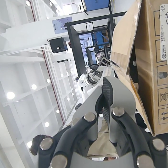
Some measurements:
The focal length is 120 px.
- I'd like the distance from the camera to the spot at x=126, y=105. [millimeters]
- around 91 millimeters
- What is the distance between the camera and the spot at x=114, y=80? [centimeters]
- around 10.7 centimeters
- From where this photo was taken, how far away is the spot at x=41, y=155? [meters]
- around 0.070 meters
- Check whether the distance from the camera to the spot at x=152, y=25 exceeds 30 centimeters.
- no
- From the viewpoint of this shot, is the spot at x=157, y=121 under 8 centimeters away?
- no
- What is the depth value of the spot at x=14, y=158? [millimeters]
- around 3200 millimeters
